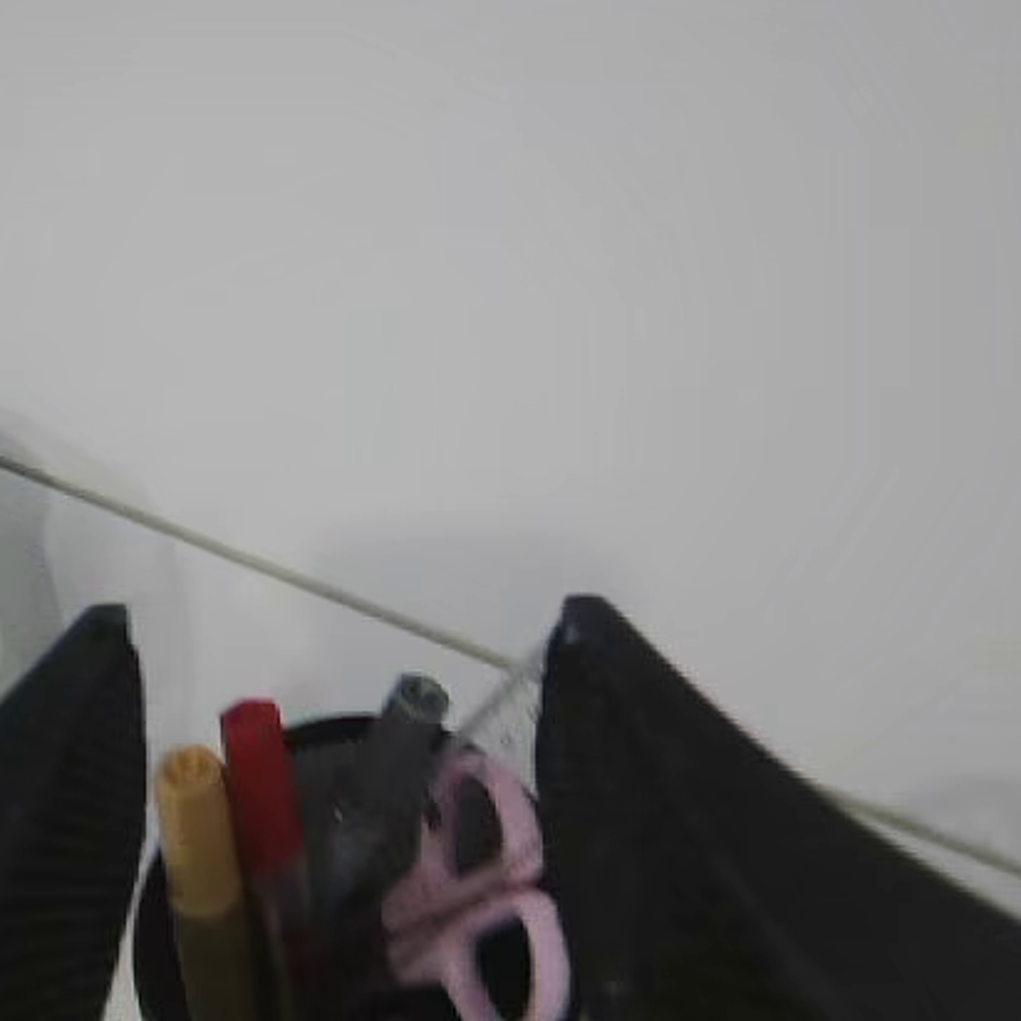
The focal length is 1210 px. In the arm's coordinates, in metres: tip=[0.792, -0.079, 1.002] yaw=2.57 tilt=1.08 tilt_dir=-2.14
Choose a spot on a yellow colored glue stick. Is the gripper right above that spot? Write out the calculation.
Yellow colored glue stick: pixel (199, 843)
Spot straight below the gripper: (322, 946)
Gap right in the picture ≈ -0.021 m
Gap up in the picture ≈ 0.011 m
Picture right, in the arm's axes = (cos(yaw), sin(yaw)) = (cos(2.57), sin(2.57)) = (-0.841, 0.541)
Picture up, in the arm's axes = (-sin(yaw), cos(yaw)) = (-0.541, -0.841)
Move = gap right × picture right + gap up × picture up = -0.021 × (-0.841, 0.541) + 0.011 × (-0.541, -0.841) = (0.012, -0.021) m
Target = tip + move = (0.792, -0.079) + (0.012, -0.021) = (0.804, -0.100) m
Length of the move = √(0.012² + (-0.021)²) = 0.024 m
Lined up (within 0.02 m)? 0.024 ≥ 0.02, so no
